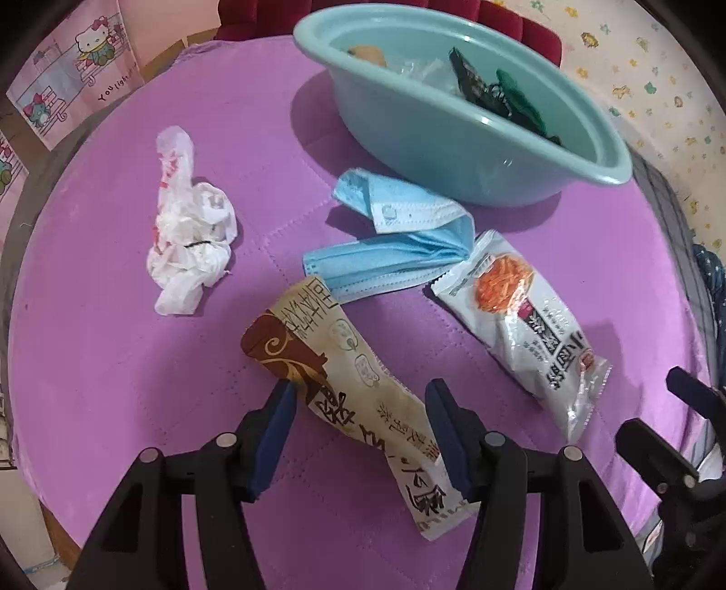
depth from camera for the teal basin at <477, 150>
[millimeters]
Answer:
Roughly 100 mm from the viewpoint.
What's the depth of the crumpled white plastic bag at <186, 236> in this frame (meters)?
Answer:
0.11 m or so.
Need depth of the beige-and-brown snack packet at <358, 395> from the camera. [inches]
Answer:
Approximately 4 in.
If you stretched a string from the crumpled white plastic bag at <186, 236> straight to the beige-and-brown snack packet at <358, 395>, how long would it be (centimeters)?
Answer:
About 11 cm apart.
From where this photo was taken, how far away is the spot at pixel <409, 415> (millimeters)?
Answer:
I'd estimate 116 mm.
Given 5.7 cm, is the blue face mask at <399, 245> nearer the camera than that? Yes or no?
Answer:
No
